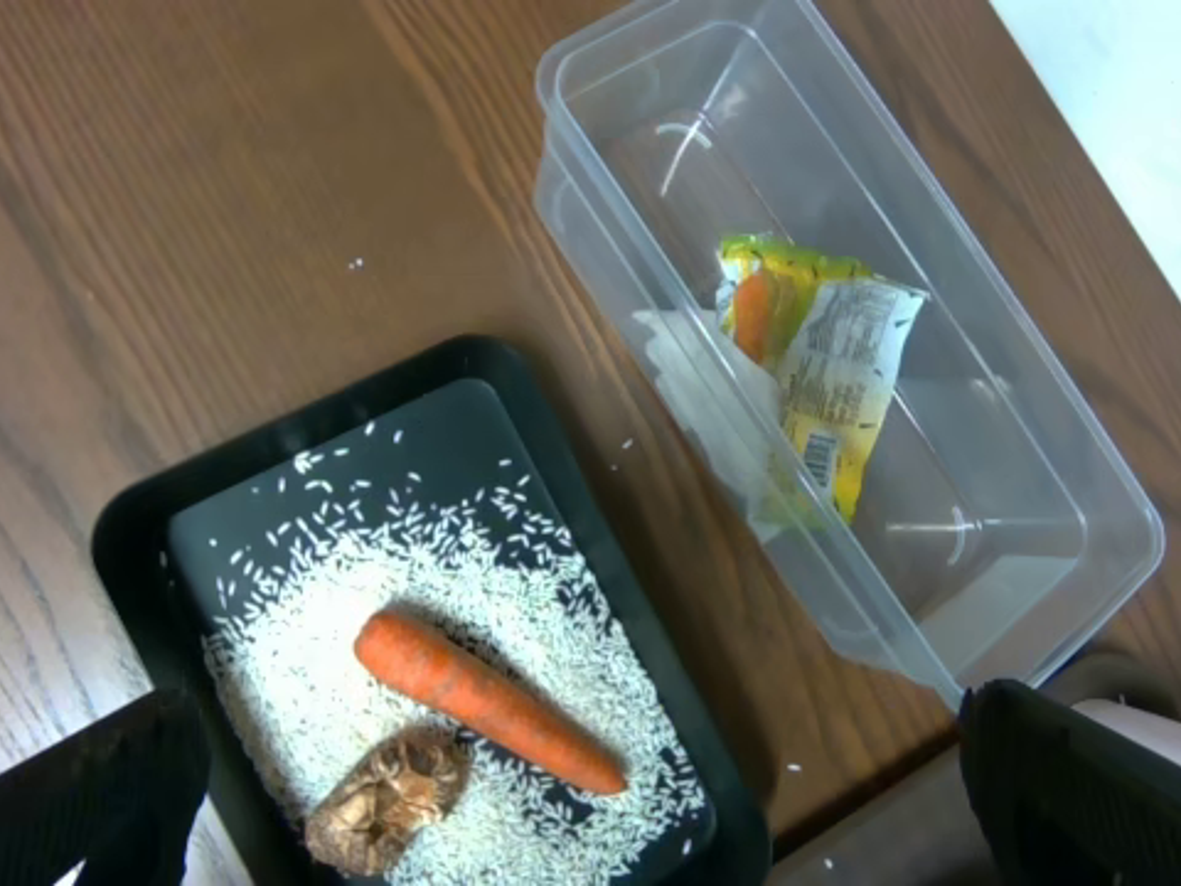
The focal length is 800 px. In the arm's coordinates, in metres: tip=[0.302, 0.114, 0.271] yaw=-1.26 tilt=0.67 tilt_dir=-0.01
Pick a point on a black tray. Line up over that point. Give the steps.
Black tray: pixel (163, 611)
Where the gripper would land: (431, 619)
Gap right in the image ≈ -0.113 m
Gap up in the image ≈ 0.003 m
Image right, in the arm's axes = (cos(yaw), sin(yaw)) = (cos(-1.26), sin(-1.26)) = (0.306, -0.952)
Image up, in the arm's axes = (-sin(yaw), cos(yaw)) = (0.952, 0.306)
Move = gap right · image right + gap up · image up = -0.113 · (0.306, -0.952) + 0.003 · (0.952, 0.306) = (-0.032, 0.108) m
Target = tip + move = (0.302, 0.114) + (-0.032, 0.108) = (0.270, 0.222) m
Length of the move = √((-0.032)² + 0.108²) = 0.113 m
Lined up already (within 0.02 m)? 0.113 ≥ 0.02, so no
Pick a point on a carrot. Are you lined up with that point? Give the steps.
Carrot: pixel (409, 653)
Where the gripper would land: (431, 619)
Gap right in the image ≈ -0.010 m
Gap up in the image ≈ -0.012 m
Image right, in the arm's axes = (cos(yaw), sin(yaw)) = (cos(-1.26), sin(-1.26)) = (0.306, -0.952)
Image up, in the arm's axes = (-sin(yaw), cos(yaw)) = (0.952, 0.306)
Move = gap right · image right + gap up · image up = -0.010 · (0.306, -0.952) + (-0.012) · (0.952, 0.306) = (-0.014, 0.006) m
Target = tip + move = (0.302, 0.114) + (-0.014, 0.006) = (0.288, 0.120) m
Length of the move = √((-0.014)² + 0.006²) = 0.015 m
Lined up (within 0.02 m)? 0.015 < 0.02, so yes
